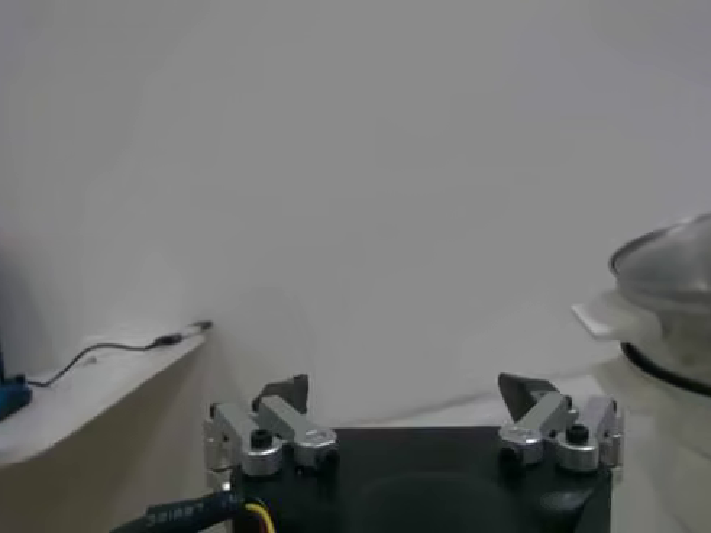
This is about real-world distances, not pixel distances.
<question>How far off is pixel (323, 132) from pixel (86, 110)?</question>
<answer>roughly 35.4 cm</answer>
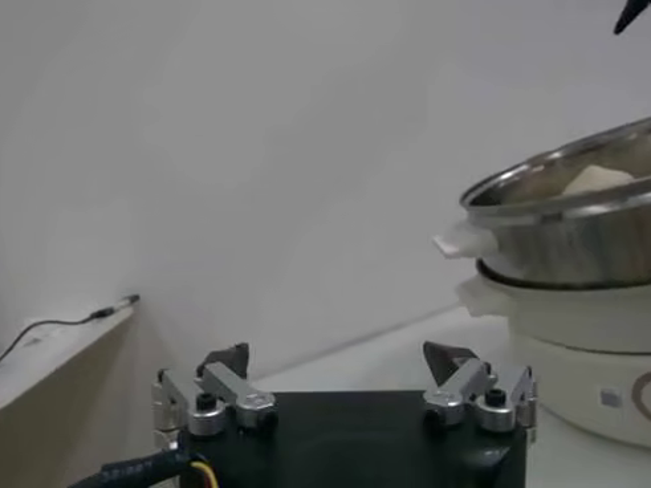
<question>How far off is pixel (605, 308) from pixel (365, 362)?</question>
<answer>roughly 42.2 cm</answer>
